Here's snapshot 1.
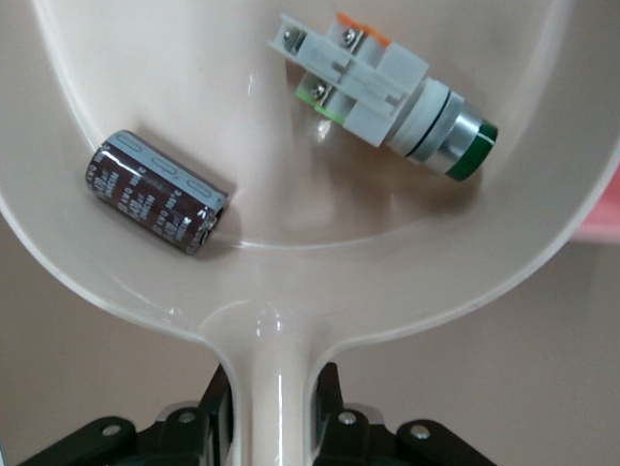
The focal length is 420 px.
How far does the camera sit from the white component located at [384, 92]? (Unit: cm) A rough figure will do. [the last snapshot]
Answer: 18cm
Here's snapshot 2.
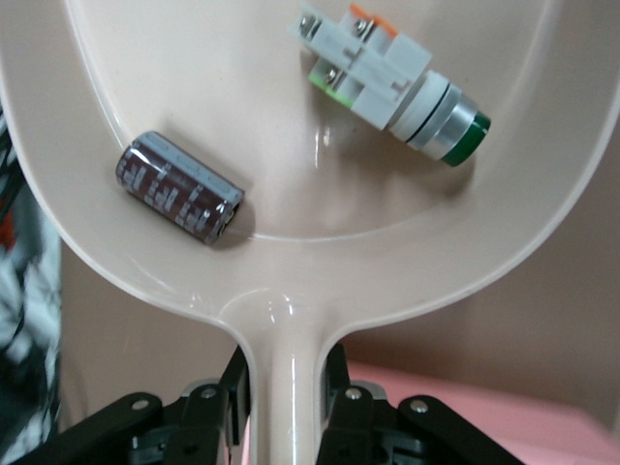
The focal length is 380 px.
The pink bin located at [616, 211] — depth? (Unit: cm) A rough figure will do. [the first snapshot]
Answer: 25cm
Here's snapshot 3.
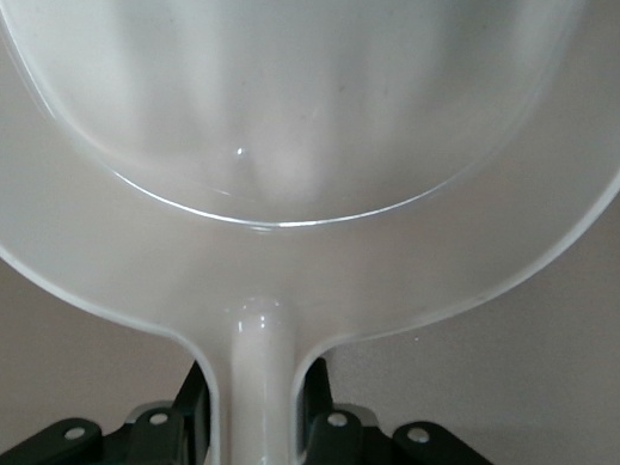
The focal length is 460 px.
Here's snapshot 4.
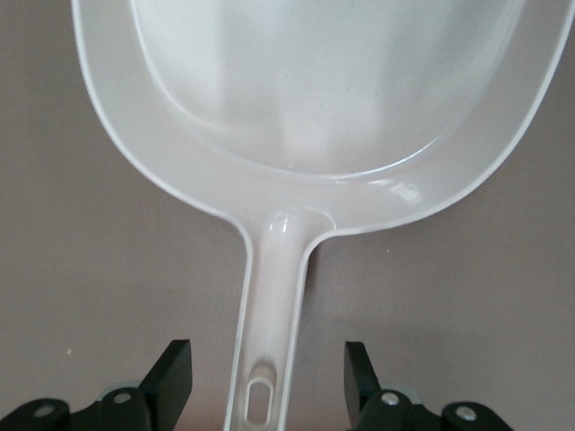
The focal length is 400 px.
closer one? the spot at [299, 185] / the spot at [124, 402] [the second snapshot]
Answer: the spot at [124, 402]
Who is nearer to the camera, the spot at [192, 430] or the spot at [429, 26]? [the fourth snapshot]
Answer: the spot at [429, 26]
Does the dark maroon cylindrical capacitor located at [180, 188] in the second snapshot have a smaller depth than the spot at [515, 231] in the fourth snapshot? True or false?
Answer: true
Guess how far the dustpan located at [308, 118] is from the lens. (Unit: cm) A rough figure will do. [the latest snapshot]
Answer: 23cm
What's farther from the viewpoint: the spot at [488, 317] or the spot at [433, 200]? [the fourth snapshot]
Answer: the spot at [488, 317]
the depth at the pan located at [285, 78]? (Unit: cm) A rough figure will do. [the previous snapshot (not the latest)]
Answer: 16cm
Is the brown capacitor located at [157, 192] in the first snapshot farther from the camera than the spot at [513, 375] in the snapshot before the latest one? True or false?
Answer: false
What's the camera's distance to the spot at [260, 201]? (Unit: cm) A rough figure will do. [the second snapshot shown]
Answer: 19cm
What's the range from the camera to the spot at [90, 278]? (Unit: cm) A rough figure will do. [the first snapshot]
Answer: 16cm
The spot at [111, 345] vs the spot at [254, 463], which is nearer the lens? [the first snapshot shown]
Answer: the spot at [254, 463]
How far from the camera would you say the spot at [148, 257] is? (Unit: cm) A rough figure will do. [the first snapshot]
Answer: 19cm
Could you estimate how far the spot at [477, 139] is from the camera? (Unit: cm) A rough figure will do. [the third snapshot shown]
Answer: 17cm
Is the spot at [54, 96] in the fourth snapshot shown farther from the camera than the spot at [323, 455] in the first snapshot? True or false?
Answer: true
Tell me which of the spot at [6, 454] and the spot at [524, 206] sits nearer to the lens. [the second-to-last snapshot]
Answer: the spot at [6, 454]
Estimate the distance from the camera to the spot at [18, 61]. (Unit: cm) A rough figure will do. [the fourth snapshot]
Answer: 24cm
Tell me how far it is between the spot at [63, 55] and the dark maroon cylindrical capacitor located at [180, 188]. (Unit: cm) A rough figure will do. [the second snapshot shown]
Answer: 7cm
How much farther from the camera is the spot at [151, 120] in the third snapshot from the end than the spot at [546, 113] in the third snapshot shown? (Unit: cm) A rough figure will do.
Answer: 3cm
